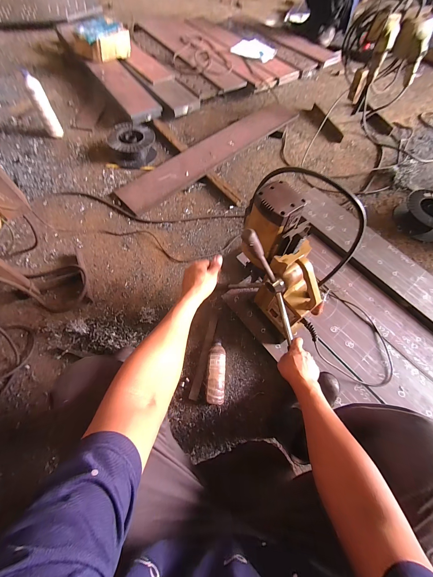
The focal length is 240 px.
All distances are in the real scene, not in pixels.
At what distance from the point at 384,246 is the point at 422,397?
0.630 metres

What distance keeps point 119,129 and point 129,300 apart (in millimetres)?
1092

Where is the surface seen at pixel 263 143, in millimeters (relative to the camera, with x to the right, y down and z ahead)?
(311, -951, 1553)

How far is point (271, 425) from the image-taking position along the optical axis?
819 mm

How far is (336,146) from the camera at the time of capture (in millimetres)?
1631

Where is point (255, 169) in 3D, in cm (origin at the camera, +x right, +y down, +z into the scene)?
(23.7, -71.8, 142.8)

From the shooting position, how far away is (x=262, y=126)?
62.47 inches

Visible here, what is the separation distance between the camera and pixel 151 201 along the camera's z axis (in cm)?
127.3

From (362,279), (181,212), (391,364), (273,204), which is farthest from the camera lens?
(181,212)

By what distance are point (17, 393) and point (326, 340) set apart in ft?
3.773

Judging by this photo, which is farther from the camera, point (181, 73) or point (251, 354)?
point (181, 73)

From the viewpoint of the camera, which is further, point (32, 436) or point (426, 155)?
point (426, 155)

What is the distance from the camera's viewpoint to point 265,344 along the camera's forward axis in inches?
35.86

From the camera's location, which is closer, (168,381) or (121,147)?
(168,381)

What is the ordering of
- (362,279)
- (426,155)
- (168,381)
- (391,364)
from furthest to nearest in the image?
(426,155), (362,279), (391,364), (168,381)

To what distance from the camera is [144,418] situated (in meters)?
0.299

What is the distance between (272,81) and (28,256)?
6.707 ft

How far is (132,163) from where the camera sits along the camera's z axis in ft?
4.656

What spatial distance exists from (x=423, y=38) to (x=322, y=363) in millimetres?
1842

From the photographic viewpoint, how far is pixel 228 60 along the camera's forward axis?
1.835m

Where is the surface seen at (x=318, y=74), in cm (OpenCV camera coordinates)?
(90.5, -190.0, 210.5)

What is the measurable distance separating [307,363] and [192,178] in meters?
1.177

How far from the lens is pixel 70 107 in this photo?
5.494 feet
